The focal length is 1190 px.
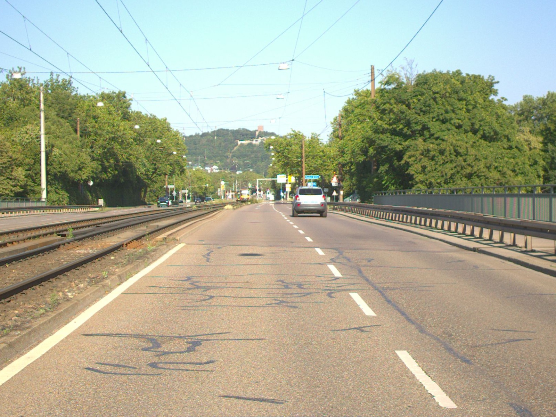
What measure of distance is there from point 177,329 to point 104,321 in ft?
3.99

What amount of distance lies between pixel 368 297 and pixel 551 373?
6.57 meters

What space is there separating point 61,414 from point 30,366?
79.8 inches

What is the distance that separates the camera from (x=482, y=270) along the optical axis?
2138 cm

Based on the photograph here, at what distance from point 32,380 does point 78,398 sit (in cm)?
93

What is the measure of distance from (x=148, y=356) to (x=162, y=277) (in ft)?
27.9

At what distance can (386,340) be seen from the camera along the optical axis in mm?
12046

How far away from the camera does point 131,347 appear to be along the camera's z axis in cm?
1144

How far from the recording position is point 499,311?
48.6 ft

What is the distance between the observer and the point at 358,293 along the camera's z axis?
17051mm

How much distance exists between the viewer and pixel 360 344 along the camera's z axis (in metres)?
11.8

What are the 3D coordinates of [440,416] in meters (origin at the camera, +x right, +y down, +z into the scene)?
(1.11, 1.41, 8.14)

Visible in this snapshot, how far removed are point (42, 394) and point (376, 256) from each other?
1663 centimetres

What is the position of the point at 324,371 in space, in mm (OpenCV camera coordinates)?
(394, 1362, 10008)

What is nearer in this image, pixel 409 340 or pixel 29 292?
pixel 409 340

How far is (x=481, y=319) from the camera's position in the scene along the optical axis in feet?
45.9

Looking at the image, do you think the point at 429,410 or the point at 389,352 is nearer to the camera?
the point at 429,410

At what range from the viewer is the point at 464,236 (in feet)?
107

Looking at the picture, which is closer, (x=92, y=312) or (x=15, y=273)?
(x=92, y=312)

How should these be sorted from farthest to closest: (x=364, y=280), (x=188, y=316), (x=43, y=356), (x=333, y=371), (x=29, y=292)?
(x=364, y=280) → (x=29, y=292) → (x=188, y=316) → (x=43, y=356) → (x=333, y=371)

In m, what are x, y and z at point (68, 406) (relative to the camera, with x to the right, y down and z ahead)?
(-1.47, 1.38, 8.39)

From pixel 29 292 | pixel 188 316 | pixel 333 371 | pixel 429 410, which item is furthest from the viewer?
pixel 29 292

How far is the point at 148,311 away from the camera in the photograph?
14604mm
